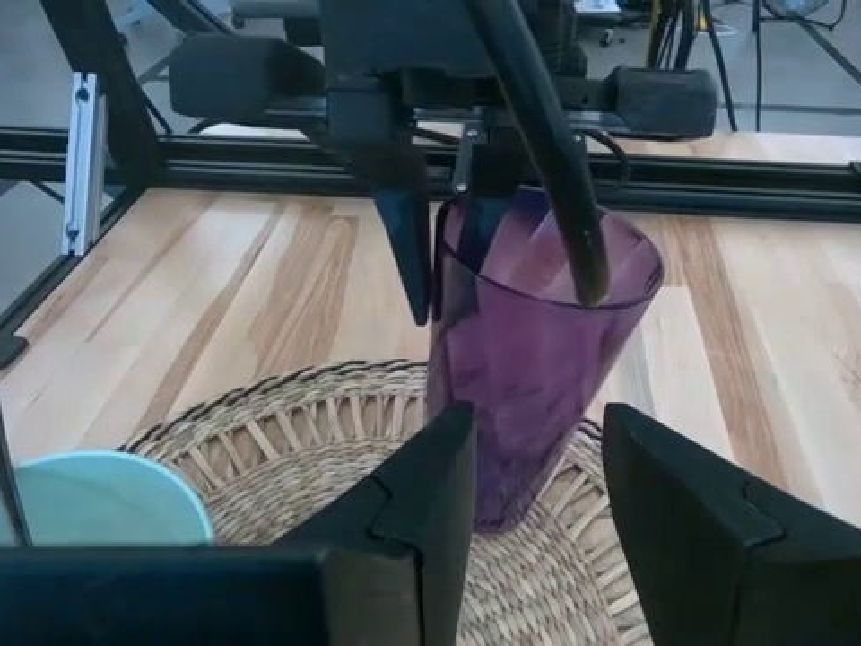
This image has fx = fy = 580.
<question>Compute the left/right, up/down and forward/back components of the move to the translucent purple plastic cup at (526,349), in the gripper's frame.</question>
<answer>right: 0.3 centimeters / down: 2.1 centimeters / forward: 8.5 centimeters</answer>
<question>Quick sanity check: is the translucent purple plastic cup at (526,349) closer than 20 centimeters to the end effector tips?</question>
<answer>yes</answer>
